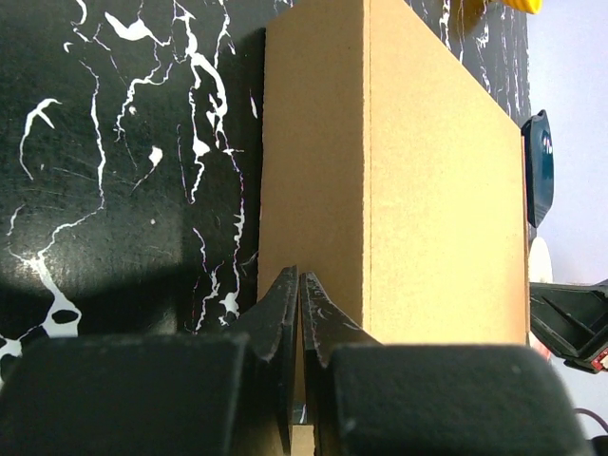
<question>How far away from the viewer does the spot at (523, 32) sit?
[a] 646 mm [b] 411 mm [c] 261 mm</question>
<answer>[a] 646 mm</answer>
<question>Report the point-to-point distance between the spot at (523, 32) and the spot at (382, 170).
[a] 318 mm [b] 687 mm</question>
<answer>[b] 687 mm</answer>
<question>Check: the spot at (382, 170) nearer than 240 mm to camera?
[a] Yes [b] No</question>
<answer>[a] Yes</answer>
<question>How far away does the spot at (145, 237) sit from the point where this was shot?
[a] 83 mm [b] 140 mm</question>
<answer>[b] 140 mm</answer>
